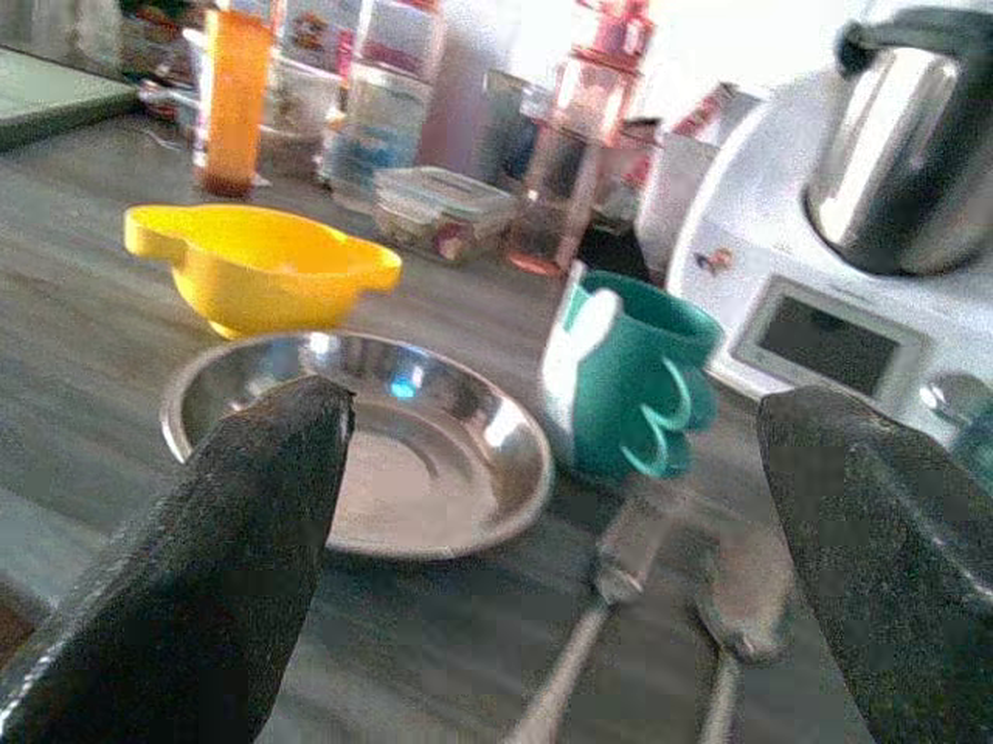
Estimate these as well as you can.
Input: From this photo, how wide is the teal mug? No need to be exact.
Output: Just about 9 cm.
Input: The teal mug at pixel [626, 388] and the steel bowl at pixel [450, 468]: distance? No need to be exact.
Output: ~9 cm
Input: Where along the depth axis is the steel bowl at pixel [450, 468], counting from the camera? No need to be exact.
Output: 29 cm, roughly.
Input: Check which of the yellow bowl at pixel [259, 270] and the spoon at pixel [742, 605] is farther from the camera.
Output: The yellow bowl is more distant.
